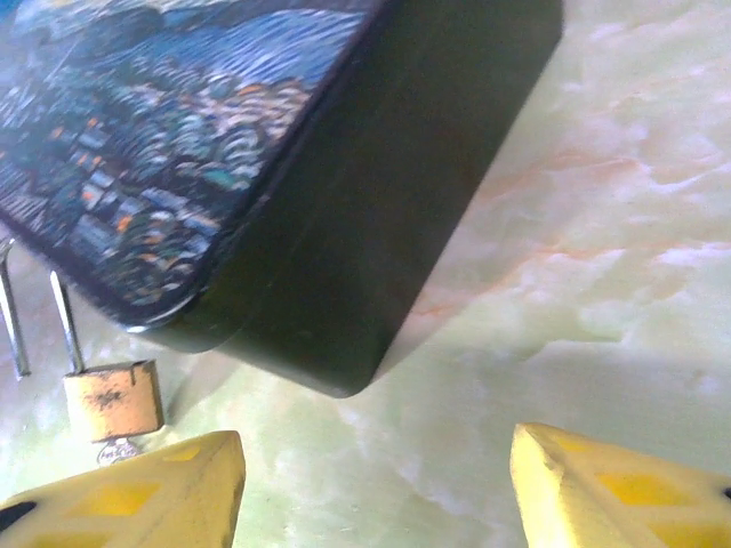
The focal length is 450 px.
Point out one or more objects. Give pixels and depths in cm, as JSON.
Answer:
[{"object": "padlock", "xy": [112, 400], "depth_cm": 15.9}]

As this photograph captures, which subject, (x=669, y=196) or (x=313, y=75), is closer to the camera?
(x=313, y=75)

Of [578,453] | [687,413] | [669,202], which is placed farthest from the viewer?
[669,202]

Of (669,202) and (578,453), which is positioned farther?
(669,202)

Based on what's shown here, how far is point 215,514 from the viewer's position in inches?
3.13

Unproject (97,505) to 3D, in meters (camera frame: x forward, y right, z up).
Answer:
(0.068, -0.042, -0.036)

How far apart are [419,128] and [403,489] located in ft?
0.333

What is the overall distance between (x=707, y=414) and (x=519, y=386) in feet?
0.149

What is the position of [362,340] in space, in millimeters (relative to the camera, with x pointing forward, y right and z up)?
(131, -2, -19)

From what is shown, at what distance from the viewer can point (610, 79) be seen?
15.9 centimetres

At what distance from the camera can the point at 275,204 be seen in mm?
81

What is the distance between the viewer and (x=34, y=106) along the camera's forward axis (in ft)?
0.420

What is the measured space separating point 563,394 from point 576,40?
136 millimetres

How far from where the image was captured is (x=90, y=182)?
0.328 feet

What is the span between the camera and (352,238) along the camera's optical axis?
0.350 ft

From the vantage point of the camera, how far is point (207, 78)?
99 mm

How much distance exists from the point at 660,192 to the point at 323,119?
0.112 m

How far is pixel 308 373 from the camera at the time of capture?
0.119 meters
